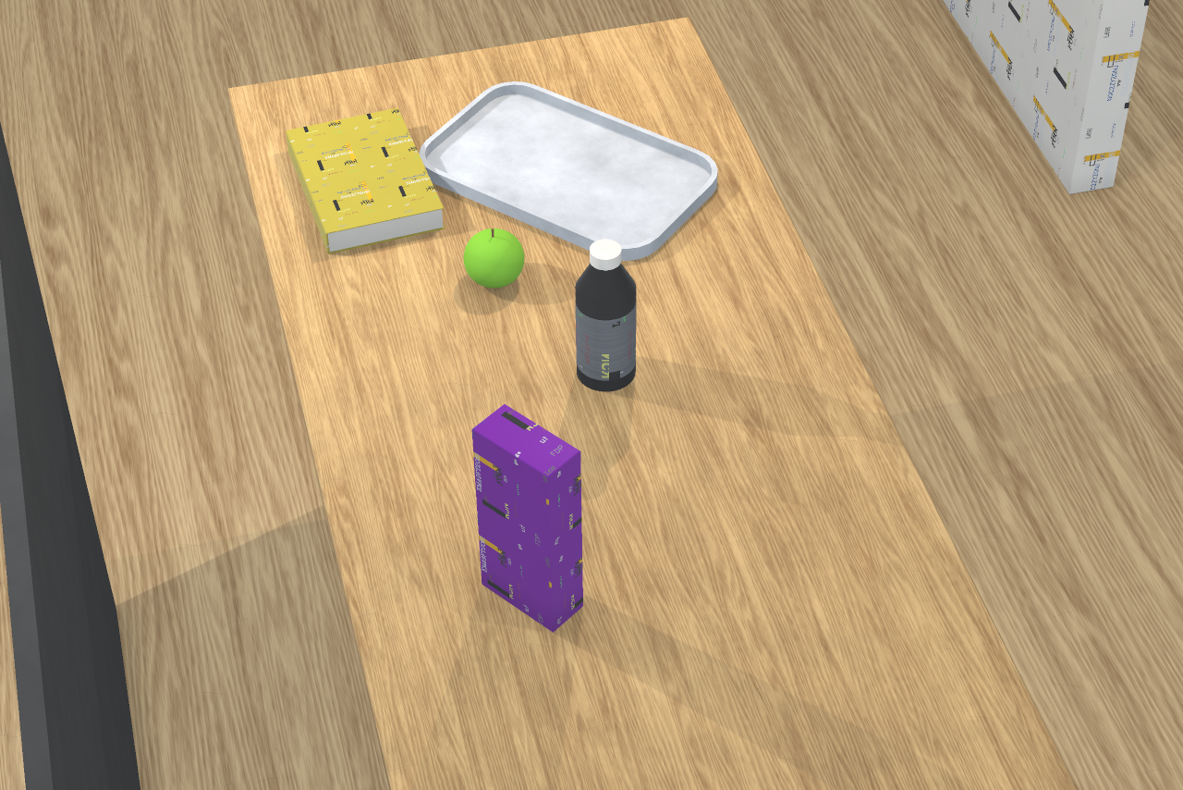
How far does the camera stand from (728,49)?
4.035 metres

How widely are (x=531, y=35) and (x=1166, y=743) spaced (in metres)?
1.817

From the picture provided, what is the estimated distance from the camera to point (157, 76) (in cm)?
399.1

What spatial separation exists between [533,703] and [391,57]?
2.313m

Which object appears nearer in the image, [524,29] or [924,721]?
[924,721]

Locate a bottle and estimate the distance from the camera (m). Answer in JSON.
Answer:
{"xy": [605, 320], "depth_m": 2.115}

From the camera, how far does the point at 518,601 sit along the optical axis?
1973 mm

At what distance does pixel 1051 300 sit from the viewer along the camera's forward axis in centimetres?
353.9

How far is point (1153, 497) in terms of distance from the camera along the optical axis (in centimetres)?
322.9

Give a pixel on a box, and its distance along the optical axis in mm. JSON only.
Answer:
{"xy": [529, 516], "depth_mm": 1880}

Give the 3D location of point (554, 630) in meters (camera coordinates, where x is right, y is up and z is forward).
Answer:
(-0.032, -0.206, 1.961)

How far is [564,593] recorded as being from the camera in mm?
1942

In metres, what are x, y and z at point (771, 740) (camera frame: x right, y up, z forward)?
(0.151, -0.289, 1.875)

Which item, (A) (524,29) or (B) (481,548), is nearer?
(B) (481,548)

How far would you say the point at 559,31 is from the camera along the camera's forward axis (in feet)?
13.383

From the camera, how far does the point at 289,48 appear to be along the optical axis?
13.284 feet

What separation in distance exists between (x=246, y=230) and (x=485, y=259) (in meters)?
1.506

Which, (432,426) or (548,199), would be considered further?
(548,199)

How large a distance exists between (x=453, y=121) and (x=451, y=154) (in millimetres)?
43
